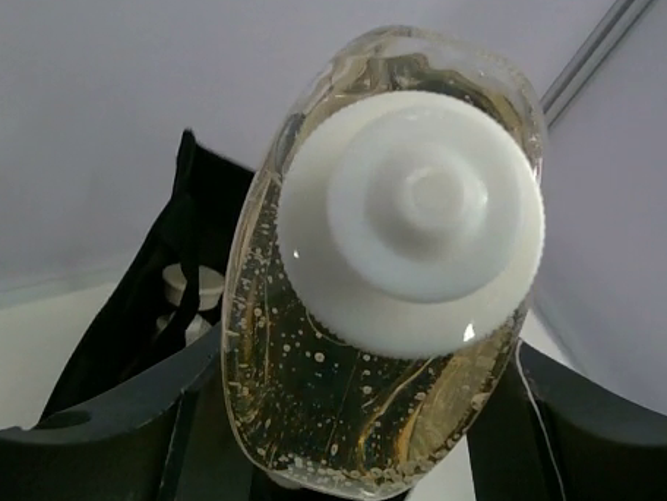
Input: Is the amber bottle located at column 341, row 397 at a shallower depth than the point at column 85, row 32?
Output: Yes.
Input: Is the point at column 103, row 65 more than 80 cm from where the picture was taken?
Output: No.
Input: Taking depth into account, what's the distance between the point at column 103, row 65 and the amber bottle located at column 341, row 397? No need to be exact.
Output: Around 41 cm.
